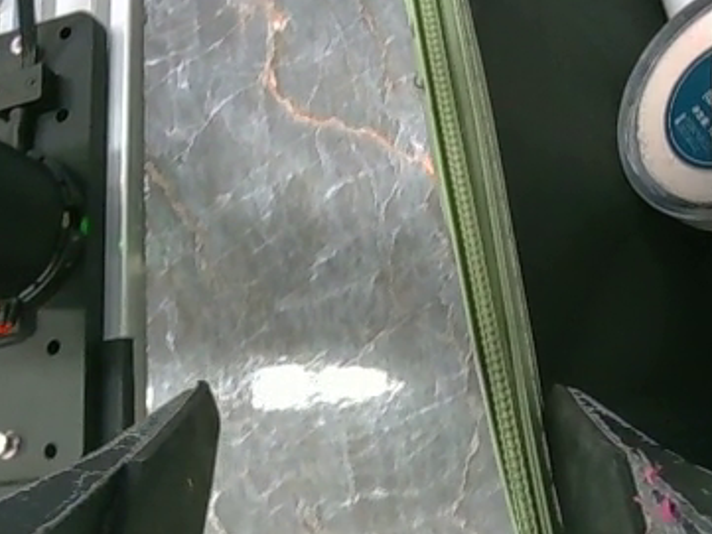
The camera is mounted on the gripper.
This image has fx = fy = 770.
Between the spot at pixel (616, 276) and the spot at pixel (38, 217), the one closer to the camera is the spot at pixel (616, 276).
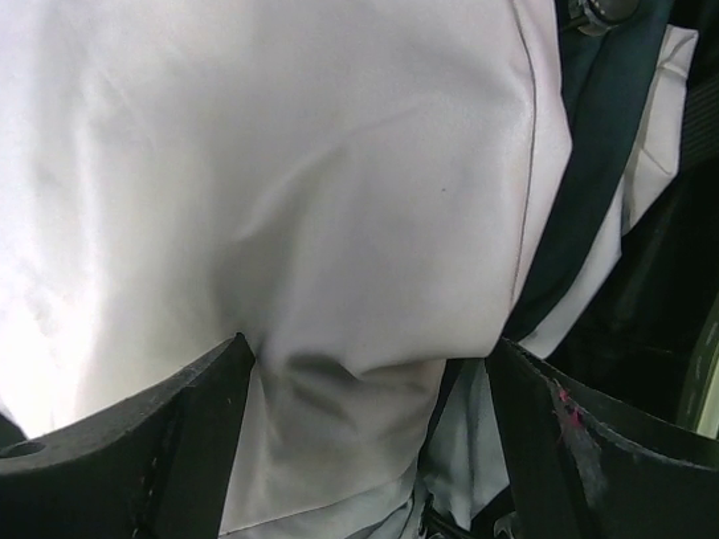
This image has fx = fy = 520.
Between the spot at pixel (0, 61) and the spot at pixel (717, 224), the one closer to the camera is the spot at pixel (717, 224).
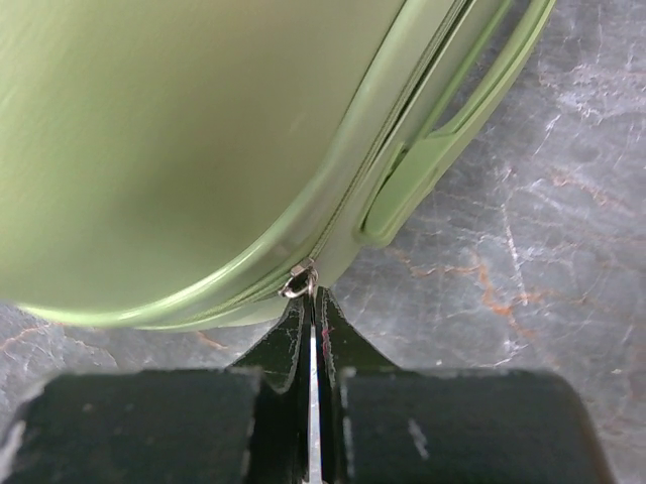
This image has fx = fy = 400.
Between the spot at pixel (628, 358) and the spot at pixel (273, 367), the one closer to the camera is the spot at pixel (273, 367).
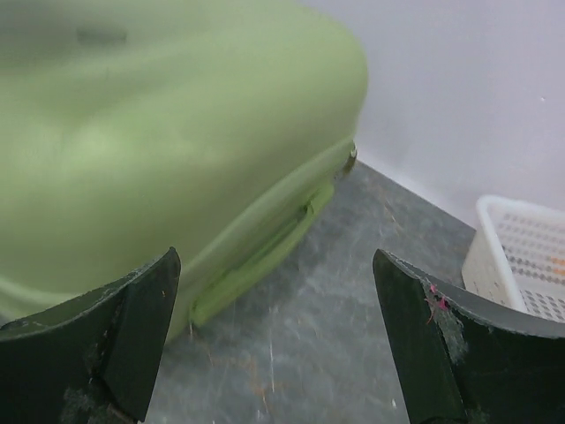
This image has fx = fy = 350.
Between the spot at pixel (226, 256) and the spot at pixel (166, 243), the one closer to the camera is the spot at pixel (166, 243).
